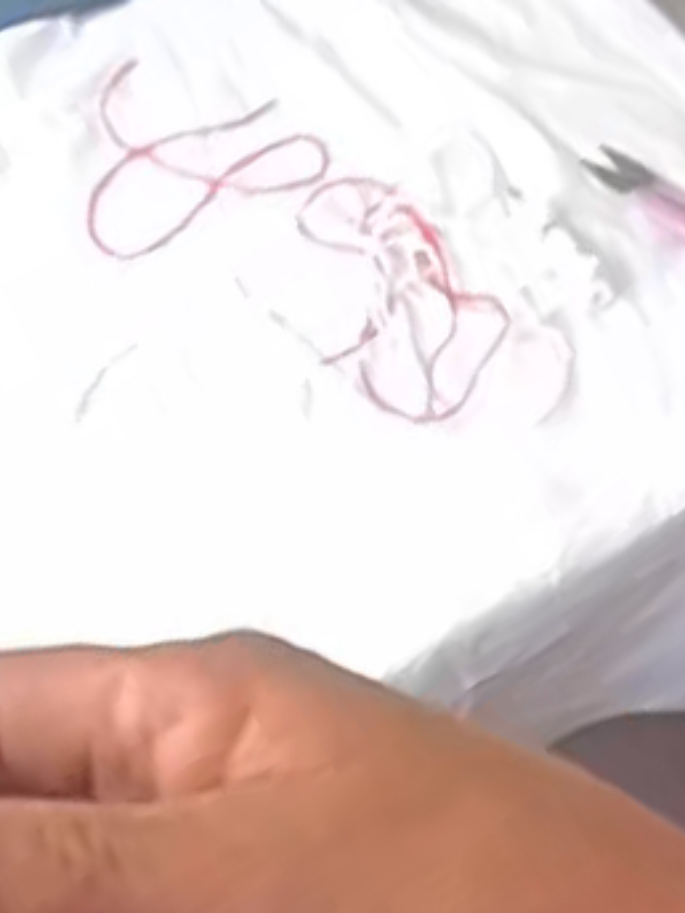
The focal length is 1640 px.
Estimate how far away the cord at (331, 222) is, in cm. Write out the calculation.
Endpoints: (100, 113), (501, 344)
True span ≈ 19.9 cm
Span in pixels = √((501 − 100)² + (344 − 113)²) = 463 px
Depth = focal length × true span / span in pixels = 1640 × 19.9 / 463 = 70.5 cm
